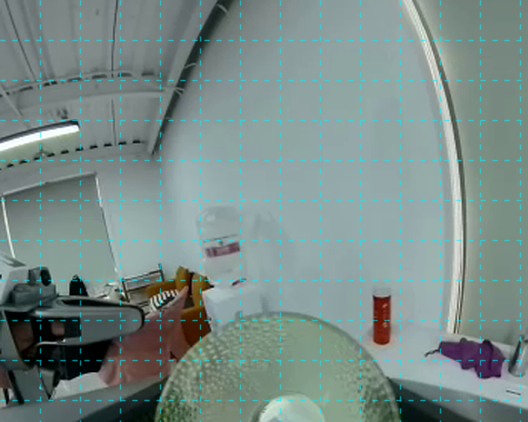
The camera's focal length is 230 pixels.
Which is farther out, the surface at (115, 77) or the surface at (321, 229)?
the surface at (115, 77)
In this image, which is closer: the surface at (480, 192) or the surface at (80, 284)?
the surface at (480, 192)
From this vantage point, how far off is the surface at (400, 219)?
about 66.3 cm
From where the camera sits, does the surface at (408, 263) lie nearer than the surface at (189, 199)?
yes
